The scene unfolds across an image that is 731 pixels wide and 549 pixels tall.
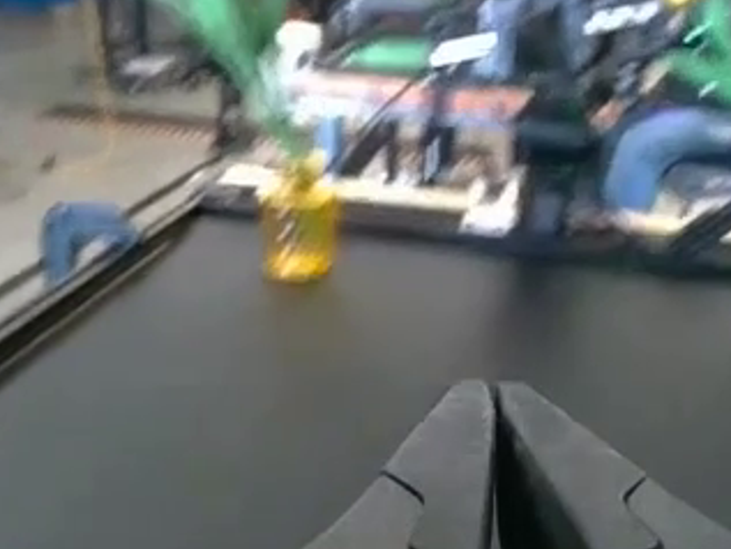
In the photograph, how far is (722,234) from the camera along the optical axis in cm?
71.0

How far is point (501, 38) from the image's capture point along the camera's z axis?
22.16 inches

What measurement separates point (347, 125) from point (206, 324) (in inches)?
53.38

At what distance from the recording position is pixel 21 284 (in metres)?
2.71

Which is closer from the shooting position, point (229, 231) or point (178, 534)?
point (178, 534)

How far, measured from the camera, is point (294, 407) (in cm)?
48.6

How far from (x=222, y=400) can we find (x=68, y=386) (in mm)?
102

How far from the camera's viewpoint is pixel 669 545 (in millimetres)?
59

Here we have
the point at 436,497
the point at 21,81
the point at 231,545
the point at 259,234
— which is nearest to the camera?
the point at 436,497

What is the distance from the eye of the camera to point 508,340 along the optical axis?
579 millimetres

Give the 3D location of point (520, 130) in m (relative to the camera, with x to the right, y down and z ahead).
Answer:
(0.151, -0.140, 0.720)

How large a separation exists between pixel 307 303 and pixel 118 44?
5.53 metres

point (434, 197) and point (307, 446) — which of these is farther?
point (434, 197)

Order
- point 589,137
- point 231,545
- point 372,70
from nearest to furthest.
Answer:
point 231,545
point 589,137
point 372,70

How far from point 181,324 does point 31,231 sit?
285.6 centimetres

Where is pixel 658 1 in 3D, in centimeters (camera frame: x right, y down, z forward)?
(21.5, -20.0, 53.3)

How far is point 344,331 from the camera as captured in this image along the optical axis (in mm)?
584

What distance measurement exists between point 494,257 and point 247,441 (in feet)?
1.22

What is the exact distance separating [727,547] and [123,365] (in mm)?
509

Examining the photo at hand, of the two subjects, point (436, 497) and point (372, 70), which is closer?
point (436, 497)

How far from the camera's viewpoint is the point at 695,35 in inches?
21.89

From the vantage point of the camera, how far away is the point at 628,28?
54.6cm

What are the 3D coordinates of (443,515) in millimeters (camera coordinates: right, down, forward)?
(7, 21, 65)
